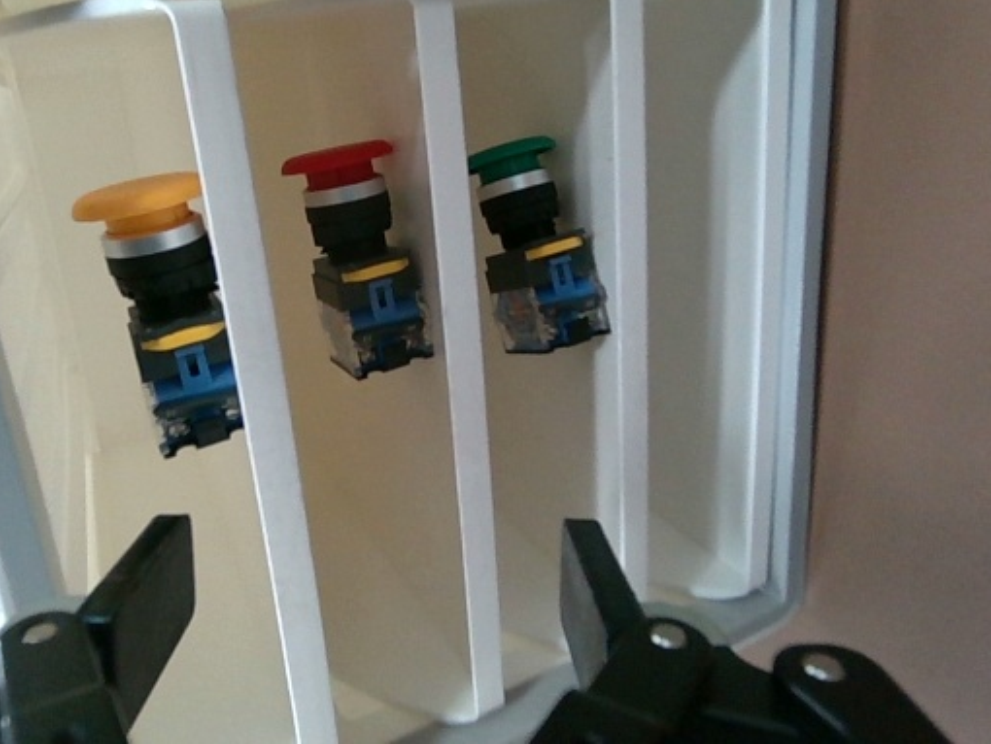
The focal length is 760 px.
Prompt: The red-capped button at <341, 166> is fixed in place; which horizontal direction should the green-capped button at <508, 160> be shifted to reach it?
Response: left

Prompt: In the camera frame, which vertical direction should the end effector take to avoid the green-capped button at <508, 160>: down or up?
Response: down

